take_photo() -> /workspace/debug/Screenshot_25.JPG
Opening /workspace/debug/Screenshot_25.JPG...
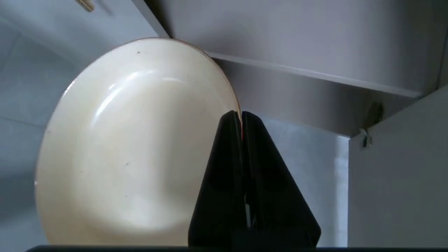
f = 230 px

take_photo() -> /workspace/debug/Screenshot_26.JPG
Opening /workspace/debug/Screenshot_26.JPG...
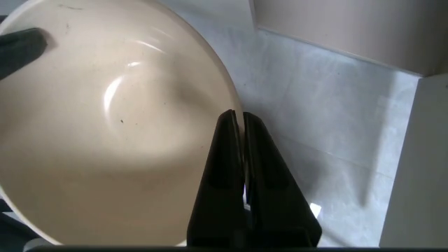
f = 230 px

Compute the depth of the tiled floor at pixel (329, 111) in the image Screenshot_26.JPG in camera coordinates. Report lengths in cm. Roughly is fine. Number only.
64

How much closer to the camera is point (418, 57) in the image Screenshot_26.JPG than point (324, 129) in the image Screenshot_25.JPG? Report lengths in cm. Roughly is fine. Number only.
13

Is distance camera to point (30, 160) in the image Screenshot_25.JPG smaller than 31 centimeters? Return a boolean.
False

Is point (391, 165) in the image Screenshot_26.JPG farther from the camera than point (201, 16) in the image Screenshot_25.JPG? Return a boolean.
True

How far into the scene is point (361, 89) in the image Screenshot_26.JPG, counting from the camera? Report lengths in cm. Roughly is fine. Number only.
62

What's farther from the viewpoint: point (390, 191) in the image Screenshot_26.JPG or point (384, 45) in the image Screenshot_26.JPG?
point (390, 191) in the image Screenshot_26.JPG

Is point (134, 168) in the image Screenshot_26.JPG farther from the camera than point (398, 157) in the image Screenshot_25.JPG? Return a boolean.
False

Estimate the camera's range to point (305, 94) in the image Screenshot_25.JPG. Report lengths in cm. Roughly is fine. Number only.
66

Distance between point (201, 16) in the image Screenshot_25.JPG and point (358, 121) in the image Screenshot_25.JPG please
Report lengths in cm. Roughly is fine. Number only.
45

